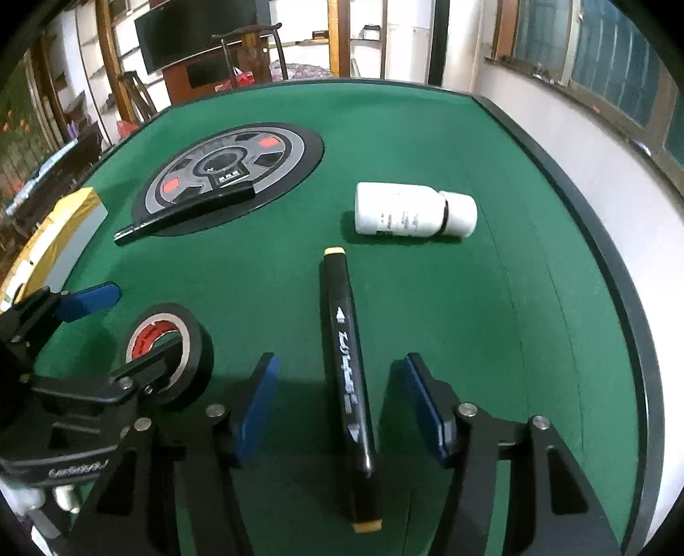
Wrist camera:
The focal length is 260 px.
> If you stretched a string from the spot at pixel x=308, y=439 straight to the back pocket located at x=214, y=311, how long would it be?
I can't find the back pocket in this picture.
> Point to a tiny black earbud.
I can't spot any tiny black earbud.
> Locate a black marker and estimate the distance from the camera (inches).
x=348, y=380, 4.2 inches
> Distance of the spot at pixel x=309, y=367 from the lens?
4.9 inches
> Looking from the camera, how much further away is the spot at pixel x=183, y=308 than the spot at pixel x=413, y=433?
0.9 inches
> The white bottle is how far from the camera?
5.7 inches
